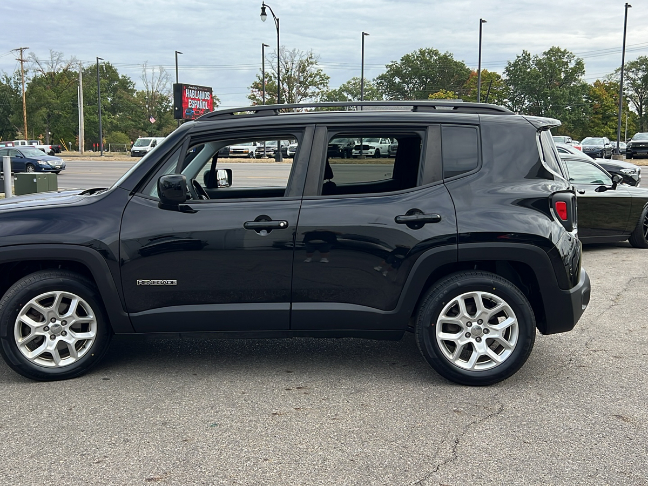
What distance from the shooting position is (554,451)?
3.55 meters

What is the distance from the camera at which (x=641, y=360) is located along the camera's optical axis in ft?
16.6

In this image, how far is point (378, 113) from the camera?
15.1 feet

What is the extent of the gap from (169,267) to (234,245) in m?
0.44

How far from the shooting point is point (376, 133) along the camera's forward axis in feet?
14.9

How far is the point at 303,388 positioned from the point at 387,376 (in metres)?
0.63

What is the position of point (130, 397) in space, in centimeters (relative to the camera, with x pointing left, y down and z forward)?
(121, 96, 419)

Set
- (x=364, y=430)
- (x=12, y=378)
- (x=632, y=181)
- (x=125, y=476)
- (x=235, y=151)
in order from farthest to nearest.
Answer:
(x=632, y=181) → (x=235, y=151) → (x=12, y=378) → (x=364, y=430) → (x=125, y=476)

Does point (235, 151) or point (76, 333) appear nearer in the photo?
point (76, 333)

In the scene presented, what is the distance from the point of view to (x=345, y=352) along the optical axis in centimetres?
518

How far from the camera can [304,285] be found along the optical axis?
173 inches

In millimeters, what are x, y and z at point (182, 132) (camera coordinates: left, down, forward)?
(943, -741, 4496)

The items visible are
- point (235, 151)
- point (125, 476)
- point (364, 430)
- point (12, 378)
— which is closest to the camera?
point (125, 476)

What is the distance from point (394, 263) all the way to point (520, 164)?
1.07 m

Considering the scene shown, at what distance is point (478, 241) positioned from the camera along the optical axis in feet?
14.4

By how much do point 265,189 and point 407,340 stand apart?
5.55 feet

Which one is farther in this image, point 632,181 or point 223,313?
point 632,181

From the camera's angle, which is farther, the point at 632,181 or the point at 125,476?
the point at 632,181

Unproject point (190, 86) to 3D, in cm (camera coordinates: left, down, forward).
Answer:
(955, -1122, 4818)

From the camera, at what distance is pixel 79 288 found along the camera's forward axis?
171 inches

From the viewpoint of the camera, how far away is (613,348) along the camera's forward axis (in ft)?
17.6

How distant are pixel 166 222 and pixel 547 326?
8.54ft

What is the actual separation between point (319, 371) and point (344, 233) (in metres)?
1.04
